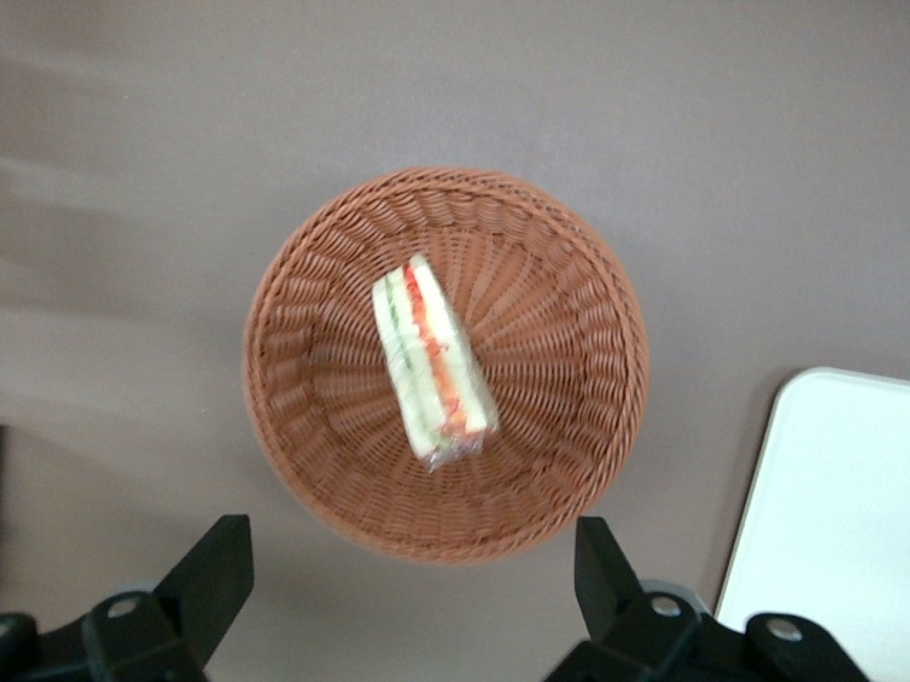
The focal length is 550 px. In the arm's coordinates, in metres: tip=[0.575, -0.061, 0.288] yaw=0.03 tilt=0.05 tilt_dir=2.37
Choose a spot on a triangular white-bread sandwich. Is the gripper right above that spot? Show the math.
Triangular white-bread sandwich: pixel (432, 372)
Spot straight below the gripper: (447, 397)
Gap right in the picture ≈ -0.010 m
Gap up in the picture ≈ 0.012 m
Picture right, in the arm's axes = (cos(yaw), sin(yaw)) = (cos(0.03), sin(0.03)) = (1.000, 0.030)
Picture up, in the arm's axes = (-sin(yaw), cos(yaw)) = (-0.030, 1.000)
Move = gap right * picture right + gap up * picture up = -0.010 * (1.000, 0.030) + 0.012 * (-0.030, 1.000) = (-0.010, 0.012) m
Goal = tip + move = (0.575, -0.061) + (-0.010, 0.012) = (0.565, -0.049) m
Distance to move = sqrt((-0.010)^2 + 0.012^2) = 0.016 m
Lined up (within 0.02 m)? 0.016 < 0.02, so yes
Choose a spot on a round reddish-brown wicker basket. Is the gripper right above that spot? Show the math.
Round reddish-brown wicker basket: pixel (313, 299)
Spot straight below the gripper: (447, 397)
Gap right in the picture ≈ -0.107 m
Gap up in the picture ≈ 0.057 m
Picture right, in the arm's axes = (cos(yaw), sin(yaw)) = (cos(0.03), sin(0.03)) = (1.000, 0.030)
Picture up, in the arm's axes = (-sin(yaw), cos(yaw)) = (-0.030, 1.000)
Move = gap right * picture right + gap up * picture up = -0.107 * (1.000, 0.030) + 0.057 * (-0.030, 1.000) = (-0.109, 0.054) m
Goal = tip + move = (0.575, -0.061) + (-0.109, 0.054) = (0.466, -0.007) m
Distance to move = sqrt((-0.109)^2 + 0.054^2) = 0.122 m
Lined up (within 0.02 m)? 0.122 >= 0.02, so no
